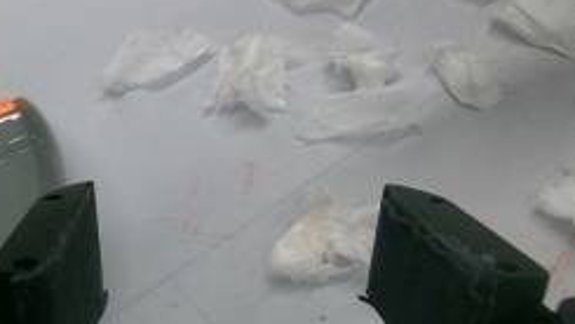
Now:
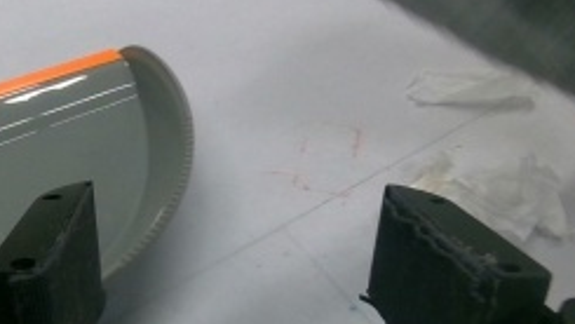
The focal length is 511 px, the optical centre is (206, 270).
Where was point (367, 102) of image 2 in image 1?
[262, 133]
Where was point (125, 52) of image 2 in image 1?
[17, 103]
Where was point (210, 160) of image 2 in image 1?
[102, 211]
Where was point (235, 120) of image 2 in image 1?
[130, 165]
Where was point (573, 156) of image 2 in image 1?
[464, 174]
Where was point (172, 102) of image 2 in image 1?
[54, 159]
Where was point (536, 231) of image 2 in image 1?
hidden
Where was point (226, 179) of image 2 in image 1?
[117, 230]
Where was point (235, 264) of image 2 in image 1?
[123, 320]
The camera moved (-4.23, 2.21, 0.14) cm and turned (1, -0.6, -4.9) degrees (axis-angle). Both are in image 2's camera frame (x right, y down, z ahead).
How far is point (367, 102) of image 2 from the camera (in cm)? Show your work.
Match in image 1: (262, 133)
Lens distortion: small
Corrected for the turn = (262, 133) rotated by (-1, 0.6, 4.9) degrees = (278, 148)
Parallax in x = 278 - 367 = -89 px
Pixels from centre = 278 - 206 = 72 px
Depth = (focal length × move right - pixels from centre × move ahead) / parallax = (511 × (-4.23) - 72 × 0.14) / (-89) = (-2161.53 - 10.08) / (-89) = -2171.61 / (-89) = 24.4 cm
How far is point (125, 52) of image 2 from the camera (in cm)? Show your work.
Match in image 1: (17, 103)
Lens distortion: small
Corrected for the turn = (17, 103) rotated by (-1, 0.6, 4.9) degrees = (39, 98)
Parallax in x = 39 - 125 = -86 px
Pixels from centre = 39 - 206 = -167 px
Depth = (focal length × move right - pixels from centre × move ahead) / parallax = (511 × (-4.23) - (-167) × 0.14) / (-86) = (-2161.53 - (-23.38)) / (-86) = -2138.15 / (-86) = 24.9 cm
